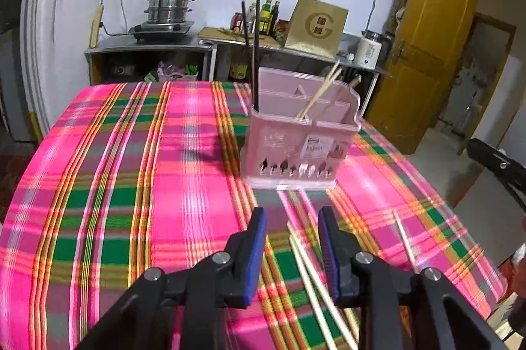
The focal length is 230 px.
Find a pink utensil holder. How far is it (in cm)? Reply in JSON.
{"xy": [287, 152], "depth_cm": 29.7}
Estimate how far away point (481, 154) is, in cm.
14.6
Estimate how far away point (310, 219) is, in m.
0.293
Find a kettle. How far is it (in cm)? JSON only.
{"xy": [368, 54], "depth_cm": 125.6}
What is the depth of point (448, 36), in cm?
136.7
